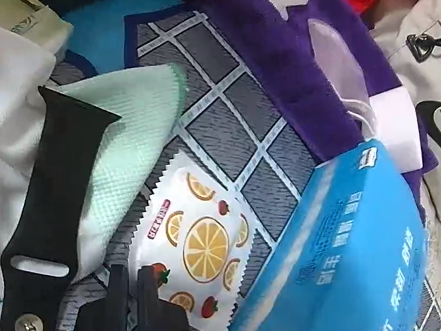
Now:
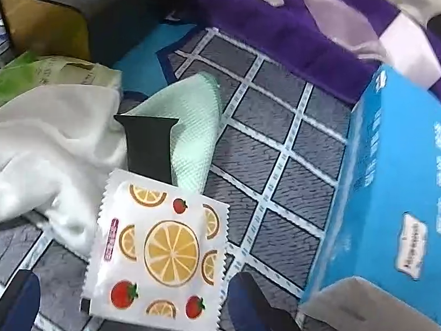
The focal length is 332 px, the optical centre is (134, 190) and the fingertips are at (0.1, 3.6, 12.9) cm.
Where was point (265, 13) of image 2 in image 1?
[270, 23]
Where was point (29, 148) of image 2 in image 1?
out of view
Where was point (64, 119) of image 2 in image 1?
out of view
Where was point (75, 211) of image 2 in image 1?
out of view
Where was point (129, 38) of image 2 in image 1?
out of view
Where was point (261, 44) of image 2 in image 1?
[248, 54]
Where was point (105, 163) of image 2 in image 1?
[4, 151]
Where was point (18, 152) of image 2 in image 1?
out of view
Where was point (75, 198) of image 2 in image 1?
out of view
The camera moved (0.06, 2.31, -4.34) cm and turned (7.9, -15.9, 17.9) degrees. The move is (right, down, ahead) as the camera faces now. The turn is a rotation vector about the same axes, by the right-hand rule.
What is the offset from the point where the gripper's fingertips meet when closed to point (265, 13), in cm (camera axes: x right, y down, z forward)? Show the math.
Same point in image 1: (270, 23)
Lens distortion: too large to triangulate
Depth ~ 20.2 cm
Right of the camera ~ 9.6 cm
Down from the camera ~ -12.8 cm
From the fingertips = (right, down, depth) - fingertips = (9.6, -12.8, 20.2) - (0.1, 3.6, 12.9) = (9.5, -16.4, 7.3) cm
Between the fingers? no
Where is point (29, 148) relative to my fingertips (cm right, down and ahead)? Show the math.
Same point in image 1: out of view, so can't triangulate
Depth ~ 14.4 cm
Right of the camera ~ -4.7 cm
Down from the camera ~ -1.9 cm
From the fingertips = (right, down, depth) - fingertips = (-4.7, -1.9, 14.4) - (0.1, 3.6, 12.9) = (-4.8, -5.5, 1.5) cm
Between the fingers? no
